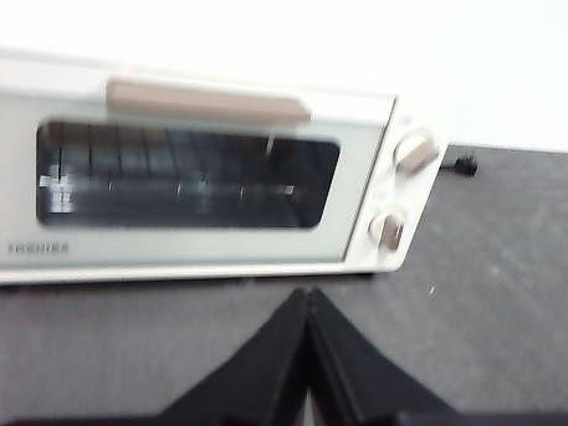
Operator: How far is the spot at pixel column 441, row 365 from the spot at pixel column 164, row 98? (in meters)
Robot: about 0.319 m
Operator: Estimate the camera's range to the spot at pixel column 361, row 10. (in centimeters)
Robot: about 79.2 cm
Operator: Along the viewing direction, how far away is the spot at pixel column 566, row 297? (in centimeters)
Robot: about 61.5 cm
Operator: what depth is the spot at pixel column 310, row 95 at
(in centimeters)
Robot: about 41.2 cm
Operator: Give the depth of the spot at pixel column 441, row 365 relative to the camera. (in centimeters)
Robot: about 48.5 cm
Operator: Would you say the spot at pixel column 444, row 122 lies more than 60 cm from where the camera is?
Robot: nope
